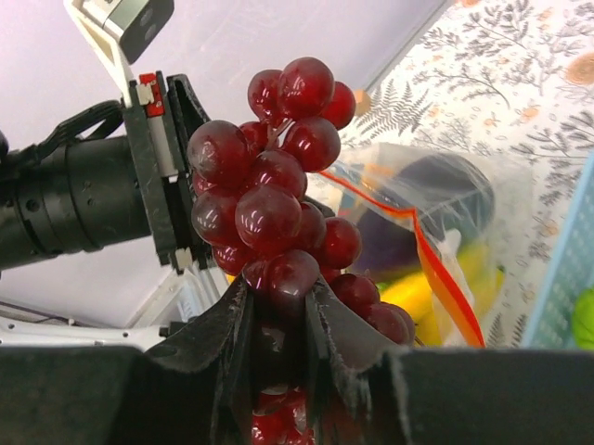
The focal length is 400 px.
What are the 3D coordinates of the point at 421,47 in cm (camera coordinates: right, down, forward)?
(18.3, -25.7, 59.7)

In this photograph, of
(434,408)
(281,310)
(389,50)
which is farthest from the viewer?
(389,50)

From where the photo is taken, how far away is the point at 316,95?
0.435ft

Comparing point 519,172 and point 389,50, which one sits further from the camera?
point 389,50

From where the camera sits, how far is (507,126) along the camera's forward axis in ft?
1.50

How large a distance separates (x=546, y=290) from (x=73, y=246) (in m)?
0.30

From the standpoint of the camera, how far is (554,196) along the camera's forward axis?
1.290ft

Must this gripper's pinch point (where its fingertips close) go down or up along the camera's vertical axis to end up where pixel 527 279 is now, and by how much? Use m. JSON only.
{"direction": "down", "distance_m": 0.033}

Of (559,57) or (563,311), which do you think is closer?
(563,311)

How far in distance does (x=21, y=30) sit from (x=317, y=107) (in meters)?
0.50

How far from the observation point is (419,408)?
3.1 cm

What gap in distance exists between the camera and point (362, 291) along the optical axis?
0.13m

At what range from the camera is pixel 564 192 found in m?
0.39

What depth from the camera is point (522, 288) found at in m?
0.38

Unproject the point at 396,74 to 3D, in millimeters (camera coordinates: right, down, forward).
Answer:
(148, -221, 605)

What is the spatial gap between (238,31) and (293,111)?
507mm

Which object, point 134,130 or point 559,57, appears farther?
point 559,57

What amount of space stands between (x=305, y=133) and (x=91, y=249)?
0.454 feet

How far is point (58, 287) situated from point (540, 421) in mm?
781

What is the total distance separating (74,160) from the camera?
0.617 feet

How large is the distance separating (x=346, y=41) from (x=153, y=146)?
561 mm

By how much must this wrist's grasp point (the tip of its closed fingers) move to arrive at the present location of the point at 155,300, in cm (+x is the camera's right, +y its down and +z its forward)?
(-26.4, 13.0, 60.5)

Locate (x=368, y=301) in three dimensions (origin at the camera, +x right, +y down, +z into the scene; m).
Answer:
(0.023, 0.026, 0.132)

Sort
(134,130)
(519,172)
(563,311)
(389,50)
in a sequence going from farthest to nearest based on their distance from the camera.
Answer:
(389,50) → (519,172) → (563,311) → (134,130)

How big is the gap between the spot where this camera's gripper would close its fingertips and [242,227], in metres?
0.04

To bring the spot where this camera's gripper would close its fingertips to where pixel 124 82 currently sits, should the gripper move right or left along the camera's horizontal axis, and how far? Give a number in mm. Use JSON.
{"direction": "left", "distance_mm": 73}

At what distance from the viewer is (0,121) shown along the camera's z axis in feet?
1.64
